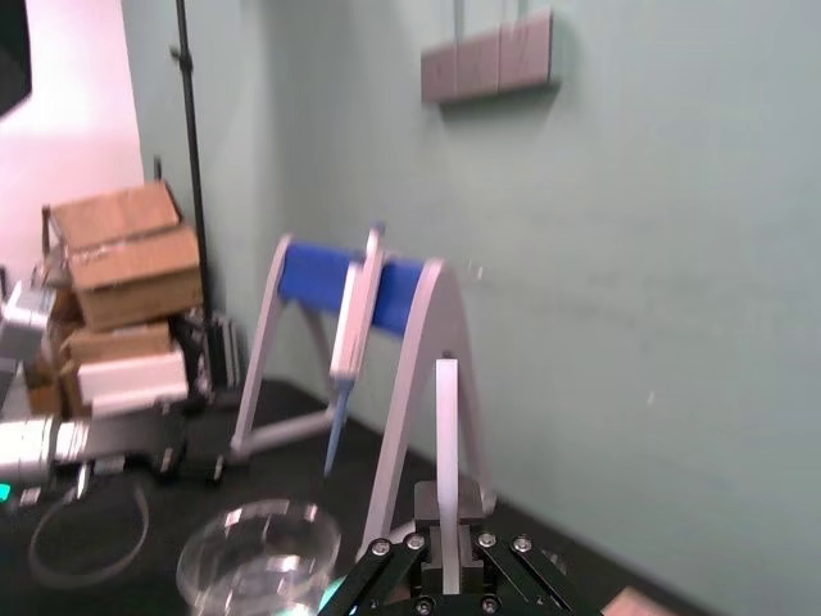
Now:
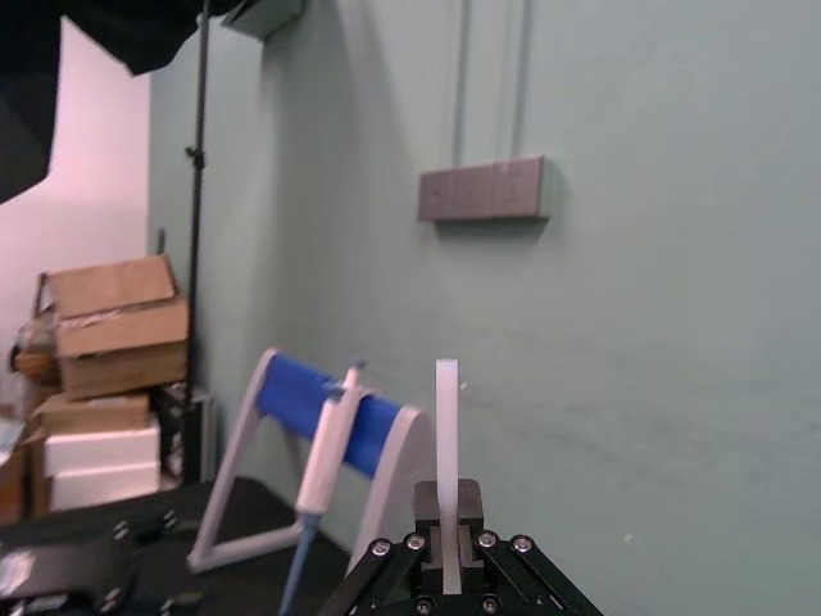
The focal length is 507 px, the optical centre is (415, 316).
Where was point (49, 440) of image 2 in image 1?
[80, 370]
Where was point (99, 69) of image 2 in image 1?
out of view
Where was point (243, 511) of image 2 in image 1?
[276, 402]
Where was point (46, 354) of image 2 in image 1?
[63, 291]
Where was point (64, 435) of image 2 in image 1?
[94, 364]
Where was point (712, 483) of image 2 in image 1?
[735, 334]
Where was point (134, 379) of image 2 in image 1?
[152, 307]
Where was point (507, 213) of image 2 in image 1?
[516, 82]
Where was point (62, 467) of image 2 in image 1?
[96, 394]
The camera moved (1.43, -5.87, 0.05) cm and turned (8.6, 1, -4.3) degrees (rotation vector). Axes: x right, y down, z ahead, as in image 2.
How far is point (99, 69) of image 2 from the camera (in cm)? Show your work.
Match in image 1: out of view, so can't triangulate
Depth ≈ 228.4 cm
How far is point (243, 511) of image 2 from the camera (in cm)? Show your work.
Match in image 1: (276, 402)
Lens distortion: small
With the camera's turn undone = (276, 402) rotated by (-8.6, -1, 4.3) degrees = (252, 472)
Disparity in y = 472 − 511 = -39 px
Pixels from centre = 472 − 316 = 156 px
Depth = (focal length × move down − pixels from centre × move ahead) / disparity = (507 × (-5.87) − 156 × 0.05) / (-39) = (-2976.09 − 7.8) / (-39) = -2983.89 / (-39) = 76.5 cm
